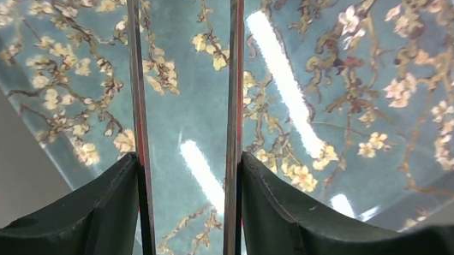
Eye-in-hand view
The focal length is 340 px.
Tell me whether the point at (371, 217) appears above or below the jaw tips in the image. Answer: In the image, the point at (371, 217) is below the jaw tips.
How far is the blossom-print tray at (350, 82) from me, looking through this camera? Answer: Its depth is about 237 millimetres.
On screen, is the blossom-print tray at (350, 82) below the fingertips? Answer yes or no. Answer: No.
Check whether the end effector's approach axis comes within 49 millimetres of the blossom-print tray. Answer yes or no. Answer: no
